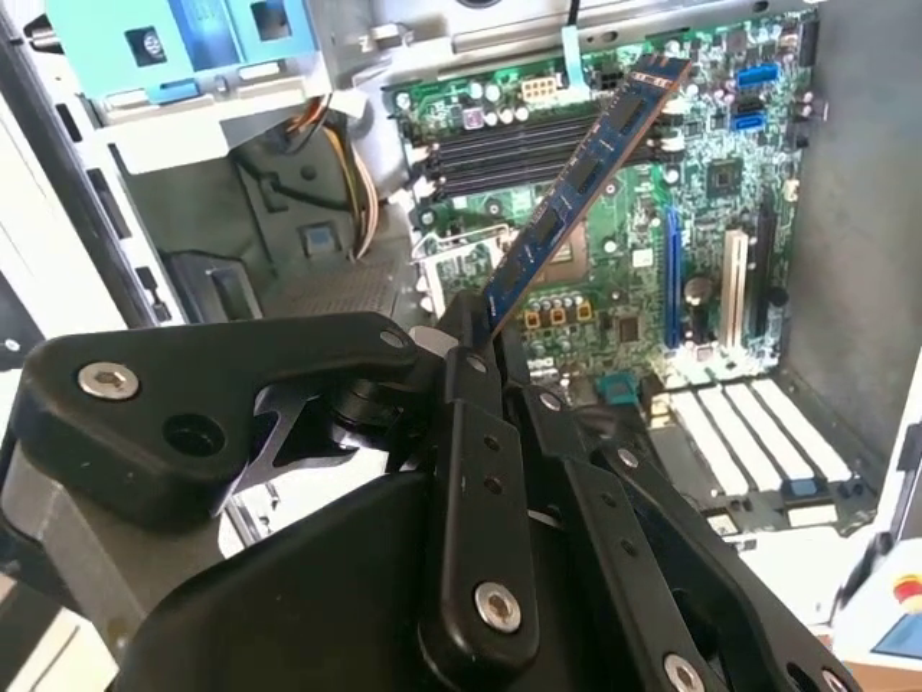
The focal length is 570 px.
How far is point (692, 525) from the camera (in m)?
0.100
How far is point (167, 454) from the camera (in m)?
0.064
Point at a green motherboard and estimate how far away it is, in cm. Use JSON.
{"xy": [487, 136], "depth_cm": 34.1}
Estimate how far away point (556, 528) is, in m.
0.088
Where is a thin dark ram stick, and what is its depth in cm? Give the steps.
Position in the image: (623, 126)
Opposite edges: (489, 321), (668, 58)
Span in pixels = sqrt((668 - 489)**2 + (321 - 58)**2) = 318 px
Real span ~ 7.3 cm
Depth = focal length * real span / span in pixels = 570 * 7.3 / 318 = 13.1 cm
